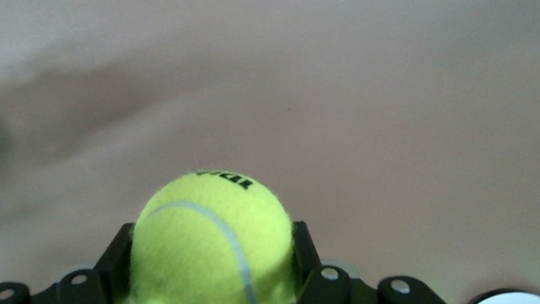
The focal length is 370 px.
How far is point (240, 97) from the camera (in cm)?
49.3
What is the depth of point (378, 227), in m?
0.534
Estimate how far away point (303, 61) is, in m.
0.474
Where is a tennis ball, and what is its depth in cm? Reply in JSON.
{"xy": [212, 251], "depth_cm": 11.6}
